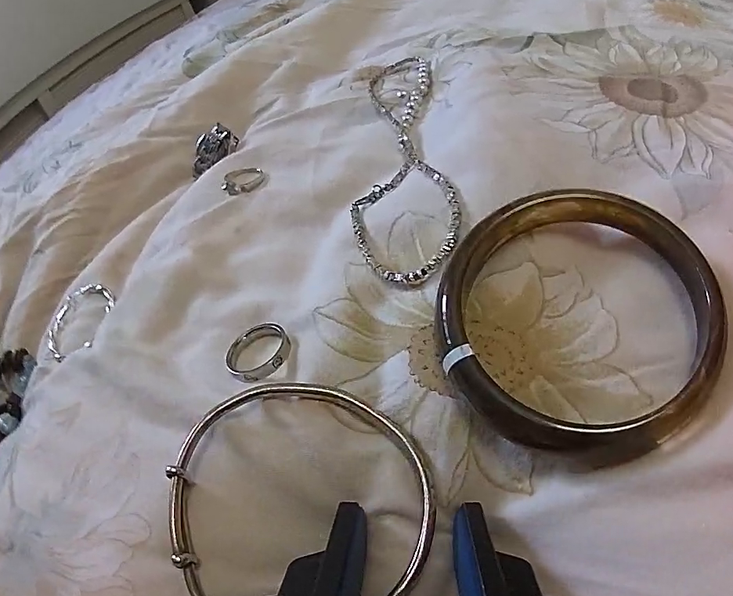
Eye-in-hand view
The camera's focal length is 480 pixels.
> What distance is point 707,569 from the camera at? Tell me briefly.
Depth: 6.5 centimeters.
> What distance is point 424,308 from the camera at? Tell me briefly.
Depth: 12.8 centimeters.
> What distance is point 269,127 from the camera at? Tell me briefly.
Depth: 24.9 centimeters.
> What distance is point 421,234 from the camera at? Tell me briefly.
Depth: 14.8 centimeters.
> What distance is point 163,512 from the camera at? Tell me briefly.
Depth: 10.9 centimeters.
